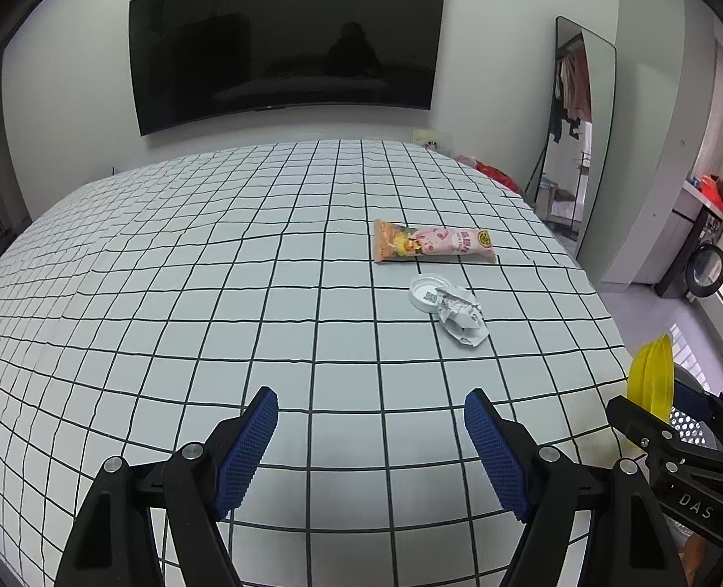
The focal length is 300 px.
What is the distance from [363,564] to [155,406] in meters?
0.174

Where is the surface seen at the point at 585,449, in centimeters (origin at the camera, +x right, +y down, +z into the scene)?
(16.3, 11.1, 15.3)

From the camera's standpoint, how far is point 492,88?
1.062m

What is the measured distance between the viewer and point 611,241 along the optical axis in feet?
3.994

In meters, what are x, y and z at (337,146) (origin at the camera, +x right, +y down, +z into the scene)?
(-0.051, -0.306, 0.574)

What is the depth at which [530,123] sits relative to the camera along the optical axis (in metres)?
1.152

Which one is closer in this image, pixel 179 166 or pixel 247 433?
pixel 247 433

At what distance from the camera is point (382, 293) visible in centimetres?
26.1

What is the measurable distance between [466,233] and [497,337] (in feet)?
0.371

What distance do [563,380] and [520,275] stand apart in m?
0.128

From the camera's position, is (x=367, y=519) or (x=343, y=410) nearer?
(x=367, y=519)

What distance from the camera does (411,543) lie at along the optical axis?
121mm

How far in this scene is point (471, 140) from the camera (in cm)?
126.3

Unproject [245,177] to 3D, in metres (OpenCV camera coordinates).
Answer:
(-0.194, -0.196, 0.453)

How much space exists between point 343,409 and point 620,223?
1739 millimetres

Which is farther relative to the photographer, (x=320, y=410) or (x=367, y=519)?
(x=320, y=410)

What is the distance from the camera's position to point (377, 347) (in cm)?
22.0

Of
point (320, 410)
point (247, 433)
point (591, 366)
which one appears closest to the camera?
point (247, 433)

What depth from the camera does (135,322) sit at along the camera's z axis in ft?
0.740

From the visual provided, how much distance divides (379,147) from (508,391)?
53.5 cm

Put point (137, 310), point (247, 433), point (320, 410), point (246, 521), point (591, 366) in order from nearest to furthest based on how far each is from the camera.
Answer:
point (247, 433) < point (246, 521) < point (320, 410) < point (591, 366) < point (137, 310)

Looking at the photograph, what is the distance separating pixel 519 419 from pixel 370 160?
0.477 metres

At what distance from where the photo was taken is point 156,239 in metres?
0.323
